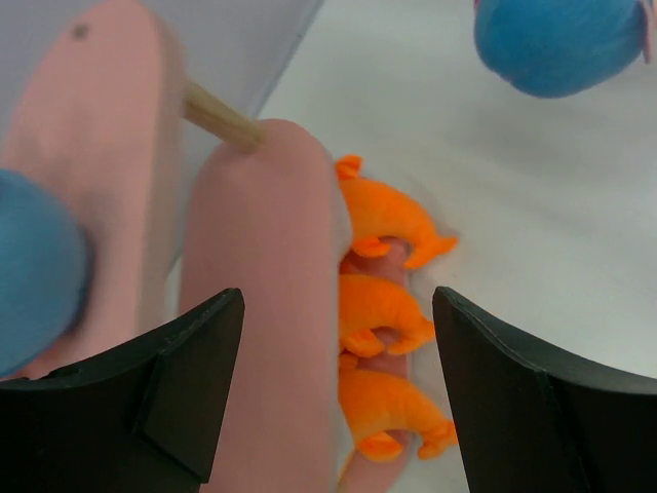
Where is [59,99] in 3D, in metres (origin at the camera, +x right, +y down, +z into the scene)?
(-0.177, -0.095, 0.256)

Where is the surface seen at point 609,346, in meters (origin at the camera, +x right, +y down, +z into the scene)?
(0.261, 0.094, 0.375)

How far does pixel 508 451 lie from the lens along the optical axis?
3.29 inches

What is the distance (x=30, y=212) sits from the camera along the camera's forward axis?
16.7 centimetres

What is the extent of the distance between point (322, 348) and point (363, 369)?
15.2 cm

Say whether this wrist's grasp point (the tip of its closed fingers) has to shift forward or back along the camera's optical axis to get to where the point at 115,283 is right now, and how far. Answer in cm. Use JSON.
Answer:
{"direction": "forward", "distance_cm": 3.7}

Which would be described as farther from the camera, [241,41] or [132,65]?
[241,41]

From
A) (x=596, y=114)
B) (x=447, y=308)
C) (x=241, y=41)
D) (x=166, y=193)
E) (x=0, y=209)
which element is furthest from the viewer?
(x=241, y=41)

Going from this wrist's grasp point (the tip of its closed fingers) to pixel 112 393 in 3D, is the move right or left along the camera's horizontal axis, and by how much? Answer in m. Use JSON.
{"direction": "left", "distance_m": 0.038}

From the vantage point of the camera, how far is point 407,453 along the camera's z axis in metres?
0.419

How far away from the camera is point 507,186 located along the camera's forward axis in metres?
0.451

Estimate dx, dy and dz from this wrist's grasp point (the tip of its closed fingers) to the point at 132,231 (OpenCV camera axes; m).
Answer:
(-0.095, -0.026, 0.038)

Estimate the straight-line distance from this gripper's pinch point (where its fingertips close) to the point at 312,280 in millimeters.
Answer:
183

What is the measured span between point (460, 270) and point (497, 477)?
0.388 meters

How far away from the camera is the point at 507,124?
0.465 metres

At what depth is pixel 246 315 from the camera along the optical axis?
359 mm

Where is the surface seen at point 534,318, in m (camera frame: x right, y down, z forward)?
(0.208, 0.074, 0.412)

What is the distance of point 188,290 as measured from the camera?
0.404 metres

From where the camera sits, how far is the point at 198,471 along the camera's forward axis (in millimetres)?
104

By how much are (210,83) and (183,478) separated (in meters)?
0.626

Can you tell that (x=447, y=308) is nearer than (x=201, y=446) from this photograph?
No

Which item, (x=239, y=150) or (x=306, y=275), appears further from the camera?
(x=239, y=150)

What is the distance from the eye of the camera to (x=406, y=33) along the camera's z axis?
0.562 m

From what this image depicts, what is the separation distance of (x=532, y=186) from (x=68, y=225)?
429 mm

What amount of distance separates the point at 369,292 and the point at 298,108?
0.359m

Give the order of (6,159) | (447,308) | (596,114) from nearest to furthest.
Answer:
(447,308)
(6,159)
(596,114)

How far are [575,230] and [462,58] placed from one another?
26.1cm
